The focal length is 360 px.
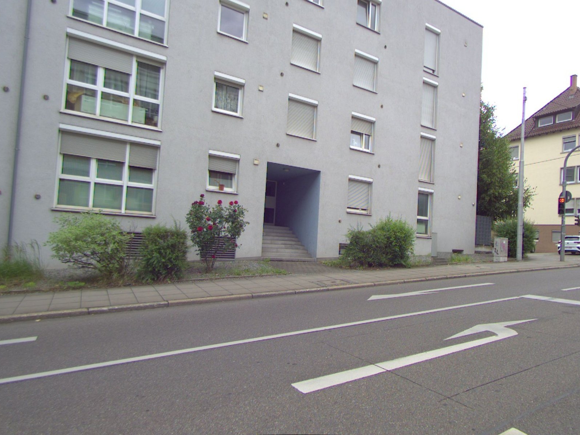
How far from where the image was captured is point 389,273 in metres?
11.5

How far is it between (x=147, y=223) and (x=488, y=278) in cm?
1020

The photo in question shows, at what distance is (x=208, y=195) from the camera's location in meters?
12.7

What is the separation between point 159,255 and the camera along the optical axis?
939 cm

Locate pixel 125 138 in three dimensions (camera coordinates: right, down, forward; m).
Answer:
(-5.19, -2.40, 11.47)

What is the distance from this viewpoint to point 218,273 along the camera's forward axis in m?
10.3

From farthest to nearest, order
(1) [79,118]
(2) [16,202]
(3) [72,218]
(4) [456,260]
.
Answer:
(4) [456,260], (1) [79,118], (2) [16,202], (3) [72,218]

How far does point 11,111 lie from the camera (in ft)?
32.8

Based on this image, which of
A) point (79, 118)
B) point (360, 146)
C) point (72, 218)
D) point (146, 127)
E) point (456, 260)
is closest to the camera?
point (72, 218)

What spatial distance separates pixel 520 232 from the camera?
18093 mm

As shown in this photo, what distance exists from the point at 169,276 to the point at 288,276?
10.7 feet

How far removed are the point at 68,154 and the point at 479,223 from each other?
808 inches

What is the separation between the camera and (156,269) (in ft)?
30.9

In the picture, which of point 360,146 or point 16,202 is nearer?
point 16,202

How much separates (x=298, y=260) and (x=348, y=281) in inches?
177

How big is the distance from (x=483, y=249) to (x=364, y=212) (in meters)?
9.69

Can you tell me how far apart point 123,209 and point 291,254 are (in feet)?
21.1

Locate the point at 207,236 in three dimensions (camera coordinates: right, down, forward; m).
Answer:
(-2.52, 0.57, 10.99)

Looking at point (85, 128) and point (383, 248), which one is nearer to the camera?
point (85, 128)

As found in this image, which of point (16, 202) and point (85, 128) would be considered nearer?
point (16, 202)

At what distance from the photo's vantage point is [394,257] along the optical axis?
44.0 ft

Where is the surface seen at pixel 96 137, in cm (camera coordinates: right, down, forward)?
(-592, -237, 1115)

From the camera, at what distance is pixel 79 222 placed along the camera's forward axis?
8.81 metres
